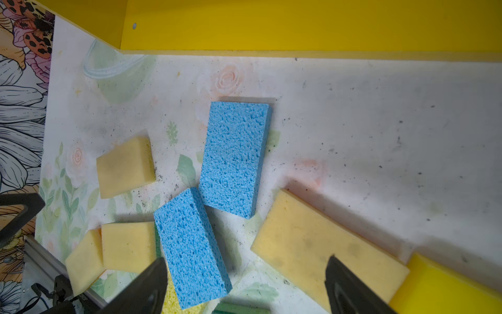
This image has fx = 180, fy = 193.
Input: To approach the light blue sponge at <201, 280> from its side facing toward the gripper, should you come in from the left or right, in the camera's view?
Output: Right.
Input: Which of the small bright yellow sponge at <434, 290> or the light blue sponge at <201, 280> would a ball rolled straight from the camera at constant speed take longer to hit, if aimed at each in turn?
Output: The light blue sponge.
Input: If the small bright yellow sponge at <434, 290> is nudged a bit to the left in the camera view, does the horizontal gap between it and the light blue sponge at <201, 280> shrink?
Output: Yes.
